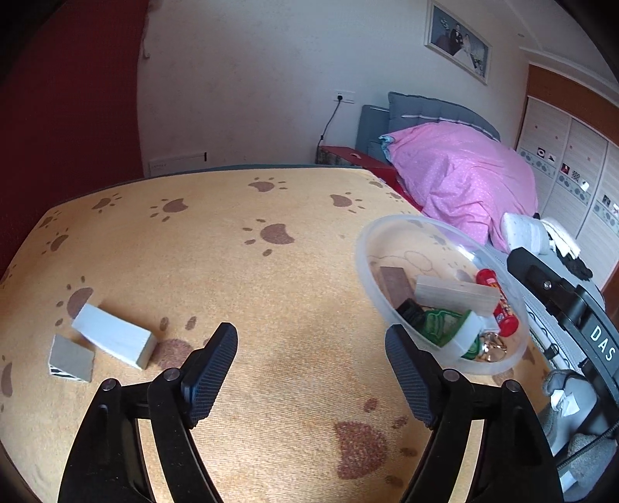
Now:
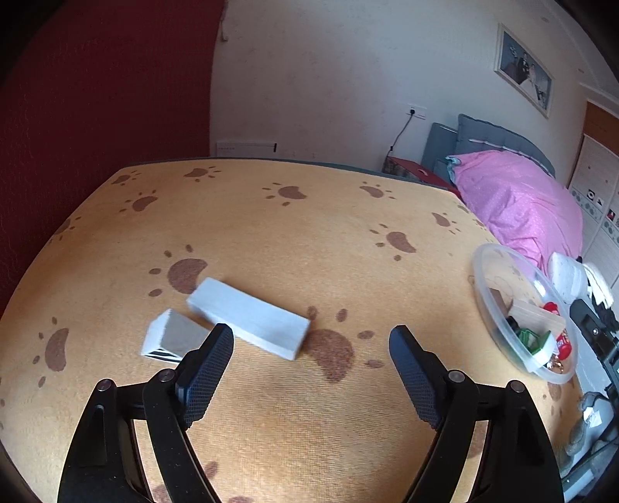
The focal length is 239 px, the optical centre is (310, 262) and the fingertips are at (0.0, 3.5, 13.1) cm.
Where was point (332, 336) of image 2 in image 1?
[179, 345]
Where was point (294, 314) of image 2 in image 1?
[139, 327]
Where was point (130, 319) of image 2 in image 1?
[44, 347]
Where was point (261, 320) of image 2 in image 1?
[115, 336]
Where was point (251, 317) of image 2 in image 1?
[110, 334]
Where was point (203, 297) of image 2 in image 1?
[79, 322]
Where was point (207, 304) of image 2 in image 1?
[82, 327]
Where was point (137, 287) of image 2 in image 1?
[48, 319]
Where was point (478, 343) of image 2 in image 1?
[368, 336]
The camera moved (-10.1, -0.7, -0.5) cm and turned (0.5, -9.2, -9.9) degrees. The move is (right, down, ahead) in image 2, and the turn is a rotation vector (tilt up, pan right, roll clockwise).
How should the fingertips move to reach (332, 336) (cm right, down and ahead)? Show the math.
Same point in image 1: (179, 345)
Lens distortion: too large to triangulate
Depth ≈ 17.5 cm
Right of the camera ≈ 1.6 cm
Down from the camera ≈ 5.6 cm
Offset = (right, down, depth) − fingertips = (1.6, 5.6, 17.5) − (0.0, 3.5, 13.1) = (1.6, 2.1, 4.4) cm
Between the fingers? no
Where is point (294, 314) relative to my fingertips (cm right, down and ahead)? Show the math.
Same point in image 1: (139, 327)
Lens distortion: too large to triangulate
Depth ≈ 16.7 cm
Right of the camera = (x − centre x) × depth / focal length = (294 − 310) × 16.7 / 239 = -1.1 cm
Down from the camera = (y − centre y) × depth / focal length = (314 − 262) × 16.7 / 239 = 3.6 cm
Offset = (right, down, depth) − fingertips = (-1.1, 3.6, 16.7) − (0.0, 3.5, 13.1) = (-1.1, 0.1, 3.6) cm
Between the fingers? no
